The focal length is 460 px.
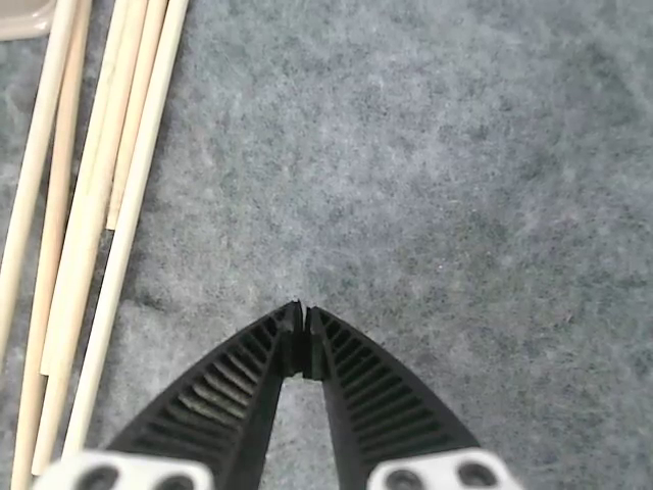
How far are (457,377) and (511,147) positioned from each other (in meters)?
0.07

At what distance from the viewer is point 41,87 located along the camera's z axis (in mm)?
151

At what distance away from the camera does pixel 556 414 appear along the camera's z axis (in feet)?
0.45

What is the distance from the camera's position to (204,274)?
15.2 centimetres

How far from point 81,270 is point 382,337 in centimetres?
9.9

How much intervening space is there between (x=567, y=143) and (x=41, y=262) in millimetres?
173

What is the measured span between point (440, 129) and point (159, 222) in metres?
0.10

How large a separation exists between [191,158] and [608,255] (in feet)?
0.44

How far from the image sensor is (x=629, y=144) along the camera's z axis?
0.458 ft

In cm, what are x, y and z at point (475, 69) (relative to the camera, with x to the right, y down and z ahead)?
(4.4, -5.6, 14.6)

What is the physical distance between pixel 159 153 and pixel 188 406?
9.5cm

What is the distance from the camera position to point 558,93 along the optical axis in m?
0.14

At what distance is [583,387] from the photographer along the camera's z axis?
13.7 cm

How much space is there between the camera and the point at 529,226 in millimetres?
141

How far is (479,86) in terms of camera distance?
14.6 cm

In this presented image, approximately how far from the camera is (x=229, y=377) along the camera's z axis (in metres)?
0.10

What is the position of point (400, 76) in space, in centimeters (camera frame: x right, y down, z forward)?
(2.1, -5.5, 14.9)

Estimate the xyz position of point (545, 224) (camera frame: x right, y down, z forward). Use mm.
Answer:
(64, -7, 141)
